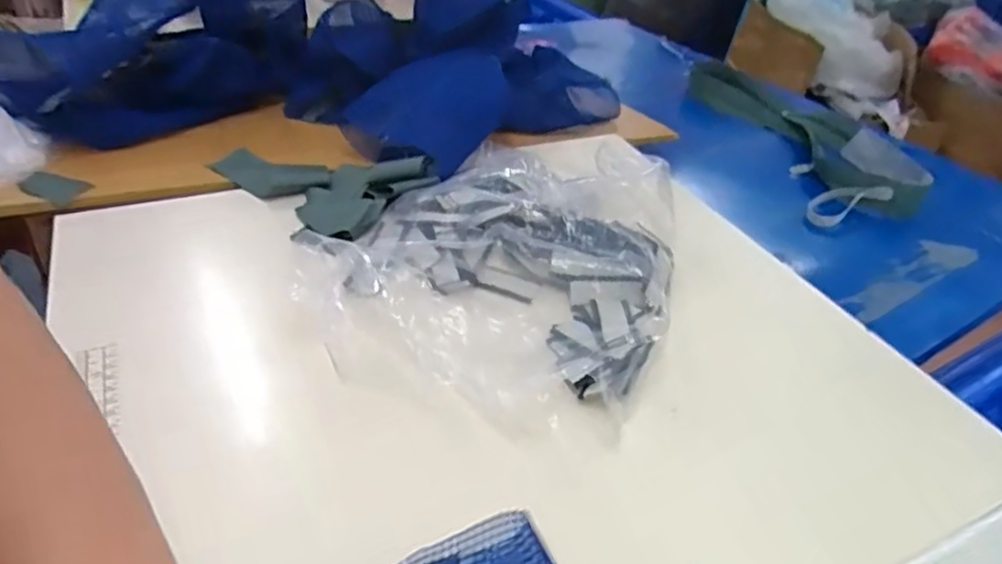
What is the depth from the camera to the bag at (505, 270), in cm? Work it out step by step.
Edges: (295, 287), (670, 287)
Real span parallel to the image plane ≈ 27.7 cm
Span in pixels = 670 - 295 = 375 px
Focal length ≈ 660 px
Distance from the camera = focal length × real span / span in pixels = 660 × 27.7 / 375 = 48.8 cm
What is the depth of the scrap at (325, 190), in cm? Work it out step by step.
Edges: (210, 168), (438, 177)
Real span parallel to the image plane ≈ 19.3 cm
Span in pixels = √((438 - 210)² + (177 - 168)²) = 228 px
Distance from the camera = focal length × real span / span in pixels = 660 × 19.3 / 228 = 55.9 cm
